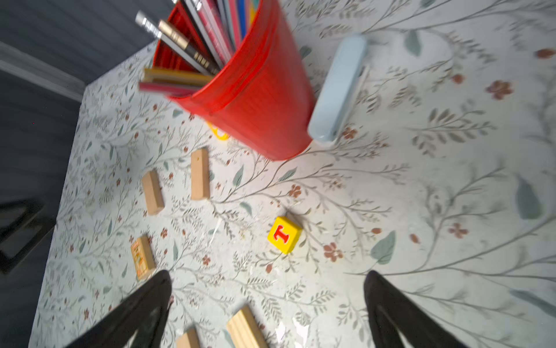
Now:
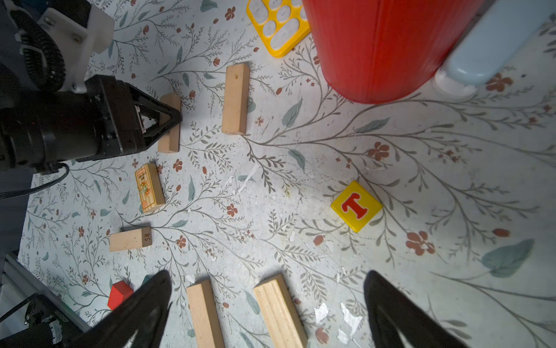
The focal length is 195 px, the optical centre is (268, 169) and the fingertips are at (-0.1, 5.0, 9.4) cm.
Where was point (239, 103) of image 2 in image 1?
[201, 176]
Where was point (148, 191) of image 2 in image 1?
[141, 260]
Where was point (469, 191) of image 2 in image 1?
[352, 206]
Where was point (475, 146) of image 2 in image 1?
[348, 175]
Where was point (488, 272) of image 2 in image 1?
[376, 262]
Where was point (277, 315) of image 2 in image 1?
[245, 342]
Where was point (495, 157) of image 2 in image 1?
[360, 180]
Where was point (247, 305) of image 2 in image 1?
[225, 343]
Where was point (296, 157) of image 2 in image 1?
[245, 207]
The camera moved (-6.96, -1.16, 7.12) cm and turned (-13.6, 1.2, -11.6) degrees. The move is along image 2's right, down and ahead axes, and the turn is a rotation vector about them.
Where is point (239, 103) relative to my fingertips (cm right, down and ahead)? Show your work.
In image 1: (201, 176)
Lens distortion: small
Without the rotation = (201, 176) rotated by (13.6, -1.2, 11.6) degrees = (199, 115)
Parallax in x = 199 - 239 = -40 px
Pixels from centre = 199 - 268 = -69 px
Depth = (focal length * move right - pixels from centre * move ahead) / parallax = (195 * (-6.96) - (-69) * 7.12) / (-40) = (-1357.2 - (-491.28)) / (-40) = -865.92 / (-40) = 21.6 cm
Right of the camera: about -3.3 cm
Down from the camera: about -6.9 cm
From the fingertips = (right, down, depth) - fingertips = (-3.3, -6.9, 21.6) - (-0.1, 5.0, 9.4) = (-3.2, -11.9, 12.2) cm
Between the fingers? no
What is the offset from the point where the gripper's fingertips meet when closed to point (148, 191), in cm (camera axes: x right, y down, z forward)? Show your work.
In image 1: (141, 260)
Lens distortion: small
Without the rotation = (141, 260) rotated by (13.6, -1.2, 11.6) degrees = (133, 184)
Parallax in x = 133 - 148 = -15 px
Pixels from centre = 133 - 268 = -135 px
Depth = (focal length * move right - pixels from centre * move ahead) / parallax = (195 * (-6.96) - (-135) * 7.12) / (-15) = (-1357.2 - (-961.2)) / (-15) = -396 / (-15) = 26.4 cm
Right of the camera: about -16.2 cm
Down from the camera: about 2.7 cm
From the fingertips = (right, down, depth) - fingertips = (-16.2, 2.7, 26.4) - (-0.1, 5.0, 9.4) = (-16.1, -2.3, 17.0) cm
Between the fingers? no
